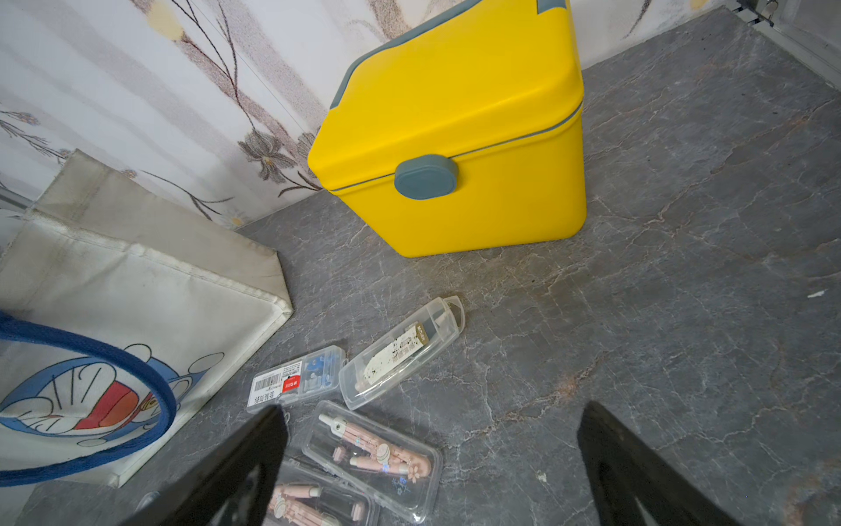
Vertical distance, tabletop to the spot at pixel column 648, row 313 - 0 mm
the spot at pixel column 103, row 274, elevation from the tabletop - 181 mm
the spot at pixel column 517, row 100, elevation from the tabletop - 149 mm
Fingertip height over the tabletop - 156 mm
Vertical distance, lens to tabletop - 251 mm
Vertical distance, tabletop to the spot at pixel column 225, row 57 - 210 mm
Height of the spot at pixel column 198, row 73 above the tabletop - 215 mm
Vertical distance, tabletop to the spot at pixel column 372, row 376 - 15 mm
